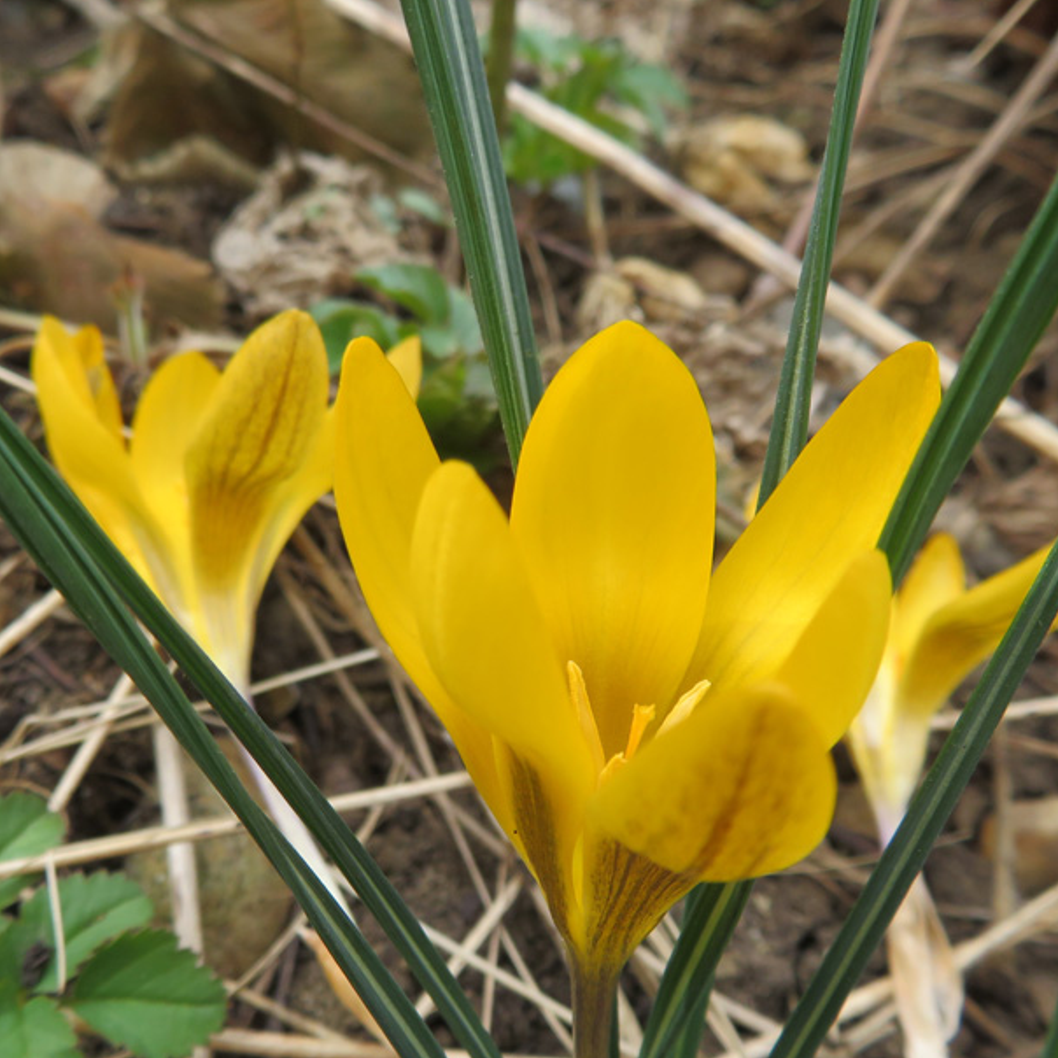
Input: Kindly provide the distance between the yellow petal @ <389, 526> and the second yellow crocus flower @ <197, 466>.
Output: approximately 5.1 centimetres
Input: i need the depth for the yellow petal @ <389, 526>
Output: approximately 10.0 centimetres
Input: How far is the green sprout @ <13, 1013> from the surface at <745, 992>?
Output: approximately 9.9 centimetres
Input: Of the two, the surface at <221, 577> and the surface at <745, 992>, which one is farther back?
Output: the surface at <745, 992>
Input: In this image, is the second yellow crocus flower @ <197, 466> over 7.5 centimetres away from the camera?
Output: yes
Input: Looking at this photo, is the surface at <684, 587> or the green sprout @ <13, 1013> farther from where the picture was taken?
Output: the green sprout @ <13, 1013>
